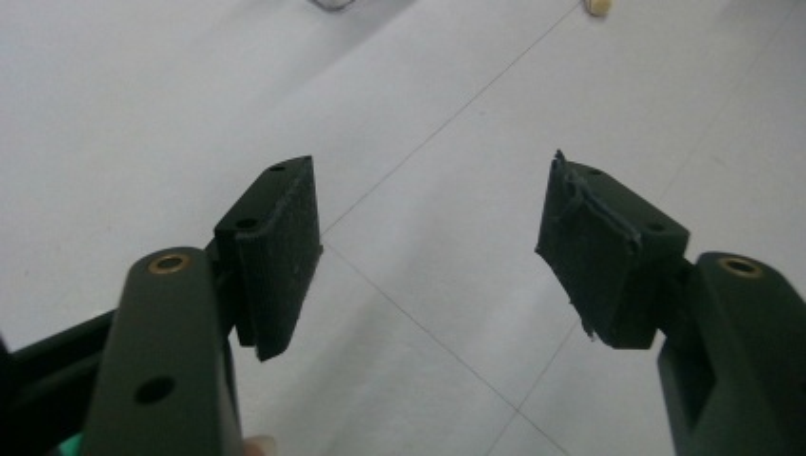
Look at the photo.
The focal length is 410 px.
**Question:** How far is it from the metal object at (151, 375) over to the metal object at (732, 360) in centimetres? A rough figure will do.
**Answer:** 9

